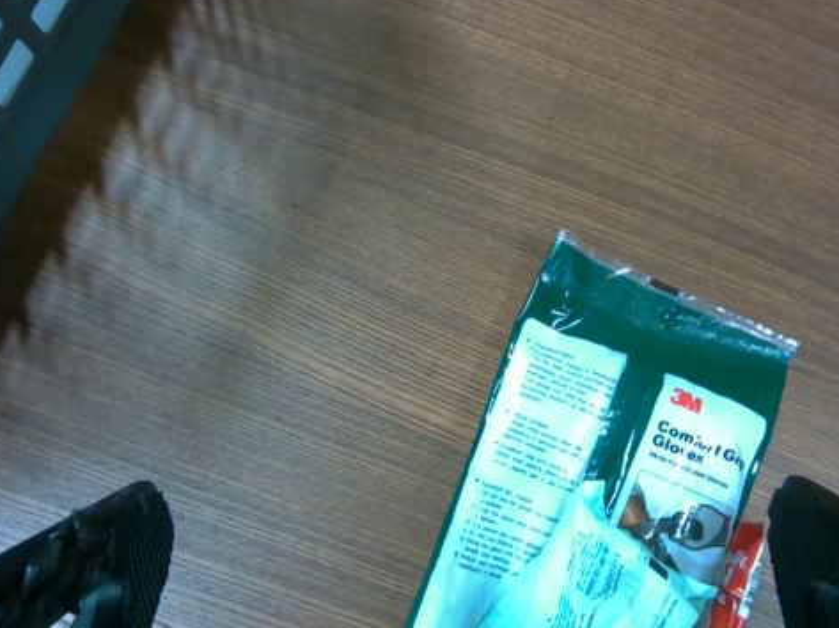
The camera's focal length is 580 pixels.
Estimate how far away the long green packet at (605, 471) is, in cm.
26.9
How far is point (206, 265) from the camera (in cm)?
27.6
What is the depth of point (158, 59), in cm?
29.1
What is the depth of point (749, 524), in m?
0.272
